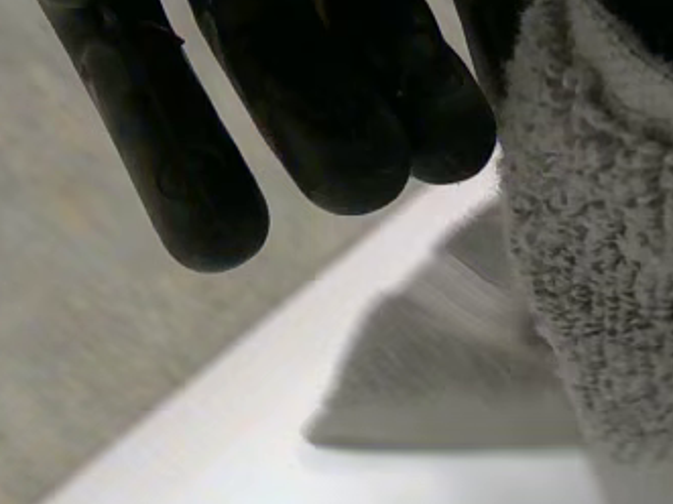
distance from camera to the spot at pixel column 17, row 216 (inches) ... 22.5
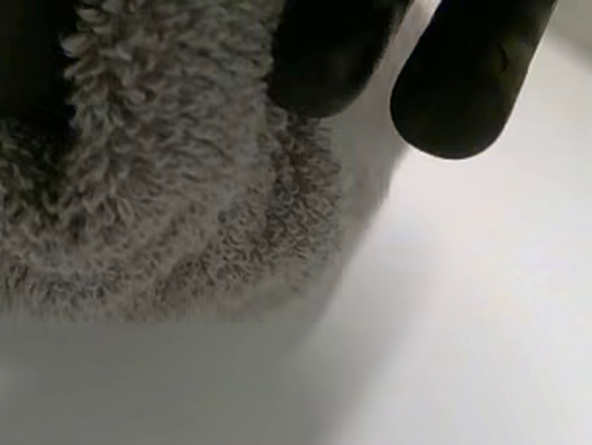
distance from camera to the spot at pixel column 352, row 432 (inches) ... 12.3
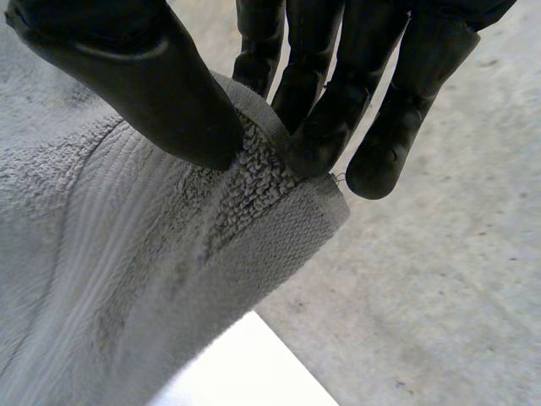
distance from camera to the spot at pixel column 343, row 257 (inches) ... 24.6
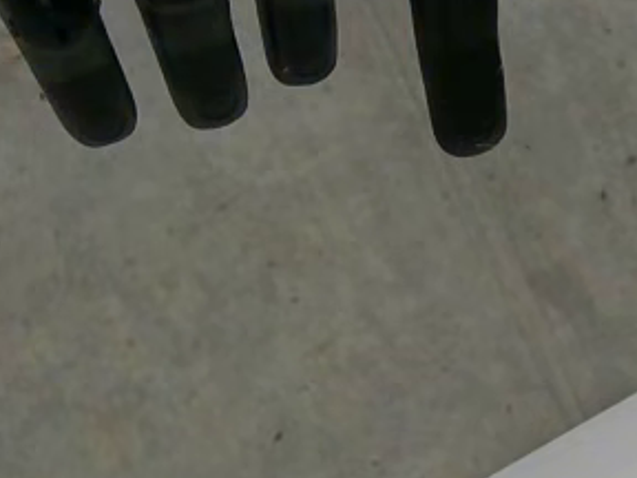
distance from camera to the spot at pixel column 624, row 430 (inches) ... 22.7
